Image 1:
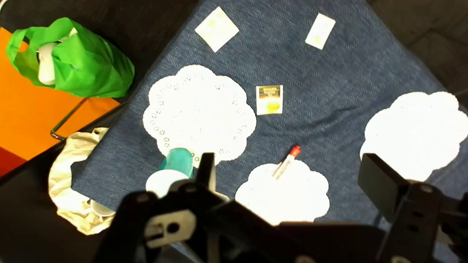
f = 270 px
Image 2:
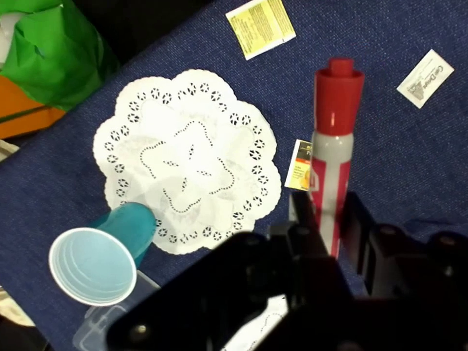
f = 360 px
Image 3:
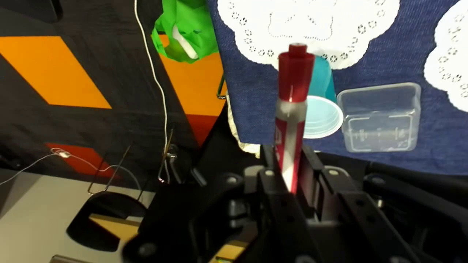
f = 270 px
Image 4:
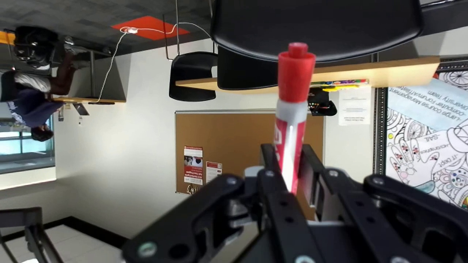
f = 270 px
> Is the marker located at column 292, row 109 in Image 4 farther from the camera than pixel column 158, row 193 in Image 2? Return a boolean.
false
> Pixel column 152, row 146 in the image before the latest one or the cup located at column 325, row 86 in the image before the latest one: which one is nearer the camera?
cup located at column 325, row 86 in the image before the latest one
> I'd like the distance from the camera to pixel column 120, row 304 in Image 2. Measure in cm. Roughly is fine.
49
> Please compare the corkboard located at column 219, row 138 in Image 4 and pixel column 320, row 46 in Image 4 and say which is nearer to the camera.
pixel column 320, row 46 in Image 4
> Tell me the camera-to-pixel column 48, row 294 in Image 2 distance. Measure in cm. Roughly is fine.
55
